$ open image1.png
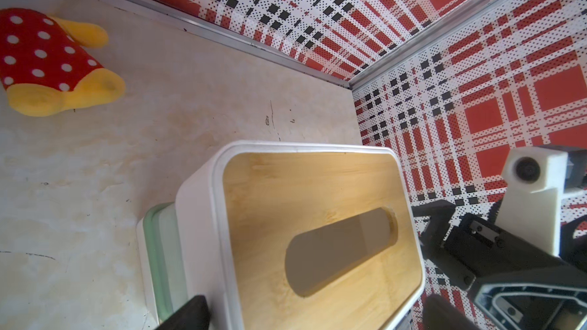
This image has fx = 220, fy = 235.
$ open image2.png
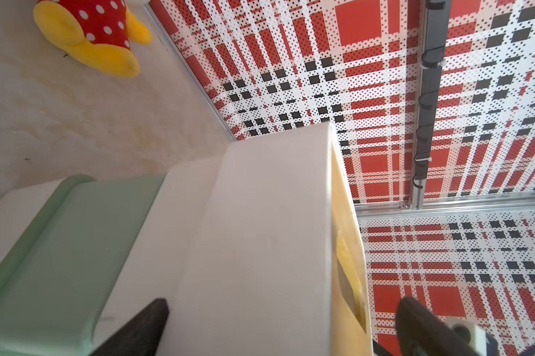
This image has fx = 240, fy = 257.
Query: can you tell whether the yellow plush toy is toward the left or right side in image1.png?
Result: left
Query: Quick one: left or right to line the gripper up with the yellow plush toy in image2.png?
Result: left
